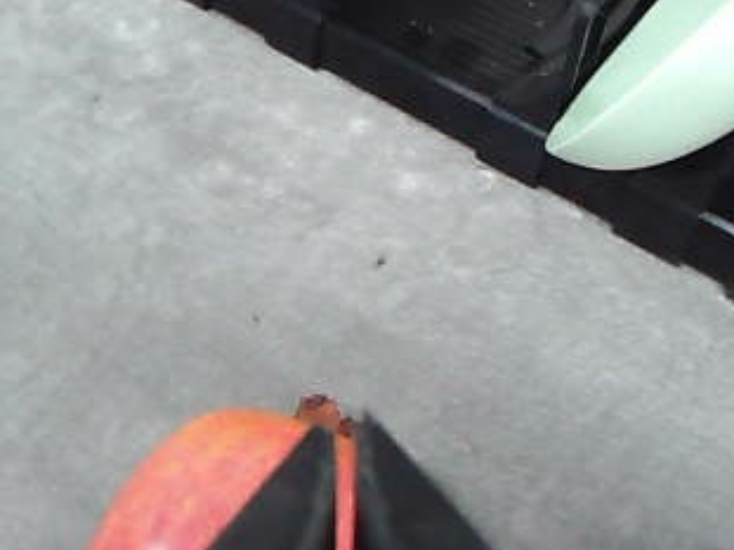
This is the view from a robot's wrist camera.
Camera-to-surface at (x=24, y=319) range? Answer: It's roughly 330 mm from the lens.
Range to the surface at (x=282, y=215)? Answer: About 350 mm from the camera.
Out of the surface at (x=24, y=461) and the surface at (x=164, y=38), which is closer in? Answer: The closer one is the surface at (x=24, y=461).
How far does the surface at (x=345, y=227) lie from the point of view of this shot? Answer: Roughly 348 mm from the viewpoint.
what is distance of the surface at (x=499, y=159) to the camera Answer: About 355 mm.
